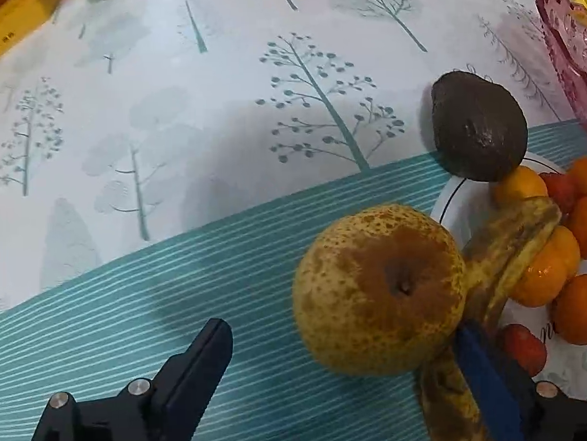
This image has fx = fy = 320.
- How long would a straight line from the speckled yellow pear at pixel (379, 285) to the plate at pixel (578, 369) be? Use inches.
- ~7.5 in
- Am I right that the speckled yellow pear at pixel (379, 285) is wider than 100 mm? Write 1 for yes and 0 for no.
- 0
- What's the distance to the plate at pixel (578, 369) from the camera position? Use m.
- ~0.163 m
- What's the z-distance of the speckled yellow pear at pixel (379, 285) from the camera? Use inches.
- ~3.8 in
